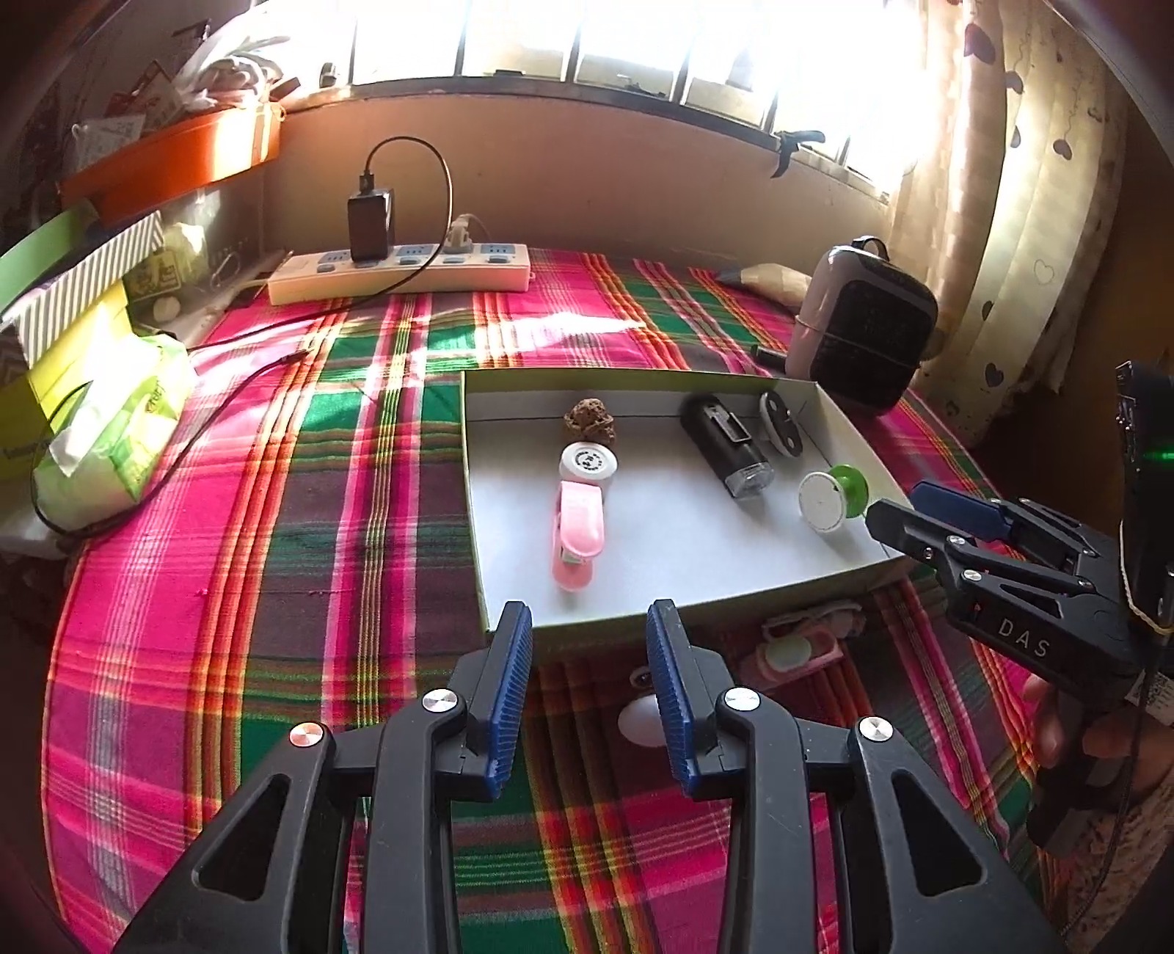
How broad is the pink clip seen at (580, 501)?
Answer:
2.0 centimeters
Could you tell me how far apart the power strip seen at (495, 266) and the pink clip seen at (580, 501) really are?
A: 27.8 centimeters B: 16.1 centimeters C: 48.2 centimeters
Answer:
A
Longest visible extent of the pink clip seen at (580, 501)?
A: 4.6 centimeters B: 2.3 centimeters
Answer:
A
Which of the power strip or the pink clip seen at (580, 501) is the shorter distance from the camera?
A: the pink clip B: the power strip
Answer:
A
